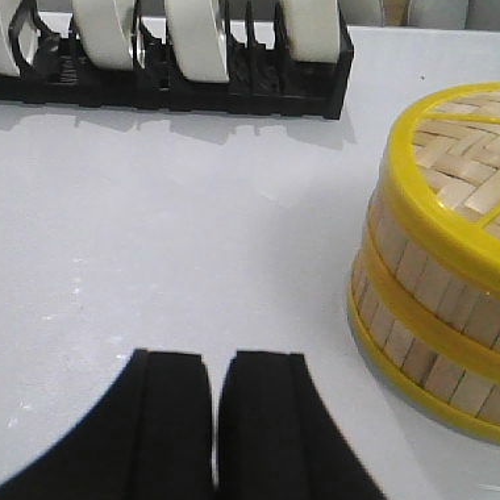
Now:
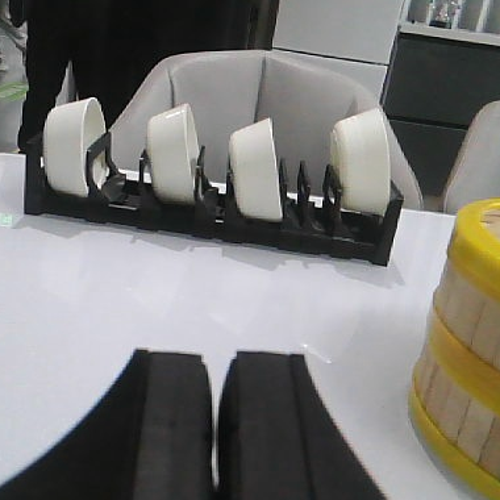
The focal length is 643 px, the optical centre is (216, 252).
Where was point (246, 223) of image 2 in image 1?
[192, 88]
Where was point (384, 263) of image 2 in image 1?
[337, 116]
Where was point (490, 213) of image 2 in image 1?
[422, 129]
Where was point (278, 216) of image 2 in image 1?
[224, 78]
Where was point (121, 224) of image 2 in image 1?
[61, 102]
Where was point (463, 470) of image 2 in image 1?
[389, 373]
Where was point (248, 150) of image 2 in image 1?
[184, 12]
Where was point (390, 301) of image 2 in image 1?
[339, 169]
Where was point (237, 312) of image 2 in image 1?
[187, 207]
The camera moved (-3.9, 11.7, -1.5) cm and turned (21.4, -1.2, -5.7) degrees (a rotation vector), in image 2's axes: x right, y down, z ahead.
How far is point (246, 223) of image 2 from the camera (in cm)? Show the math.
Same point in image 1: (192, 88)
Lens distortion: small
Without the rotation = (192, 88) rotated by (-21.4, 1.2, 5.7) degrees = (210, 331)
Parallax in y = 331 - 223 = 108 px
Pixels from centre = 331 - 252 = 79 px
Depth = (focal length * move down - pixels from centre * move ahead) / parallax = (643 * 11.7 - 79 * (-1.5)) / 108 = (7523.1 - (-118.5)) / 108 = 7641.6 / 108 = 70.8 cm
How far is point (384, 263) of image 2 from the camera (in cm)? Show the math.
Same point in image 1: (337, 116)
Lens distortion: small
Without the rotation = (337, 116) rotated by (-21.4, 1.2, 5.7) degrees = (351, 372)
Parallax in y = 372 - 263 = 109 px
Pixels from centre = 372 - 252 = 120 px
Depth = (focal length * move down - pixels from centre * move ahead) / parallax = (643 * 11.7 - 120 * (-1.5)) / 109 = (7523.1 - (-180)) / 109 = 7703.1 / 109 = 70.7 cm
